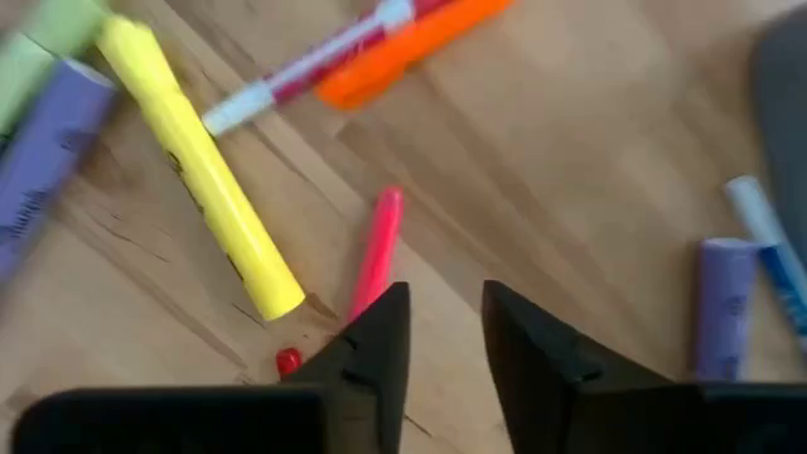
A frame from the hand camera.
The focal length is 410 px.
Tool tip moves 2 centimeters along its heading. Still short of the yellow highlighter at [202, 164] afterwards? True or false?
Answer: True
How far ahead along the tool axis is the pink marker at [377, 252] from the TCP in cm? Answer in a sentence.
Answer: The fingertips would draw even with the pink marker at [377, 252] after a forward move of 5.8 centimeters.
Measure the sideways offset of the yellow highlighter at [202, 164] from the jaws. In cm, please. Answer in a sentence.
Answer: With respect to the gripper tips, the lateral displacement of the yellow highlighter at [202, 164] is 8.7 centimeters to the left.
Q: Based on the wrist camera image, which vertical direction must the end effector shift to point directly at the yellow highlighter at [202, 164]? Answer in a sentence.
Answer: To point right at the yellow highlighter at [202, 164], the image-frame shift for the gripper is up.
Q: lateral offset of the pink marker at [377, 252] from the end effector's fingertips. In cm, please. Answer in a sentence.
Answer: To line the gripper up with the pink marker at [377, 252], it needs to move 2.4 centimeters to the left.
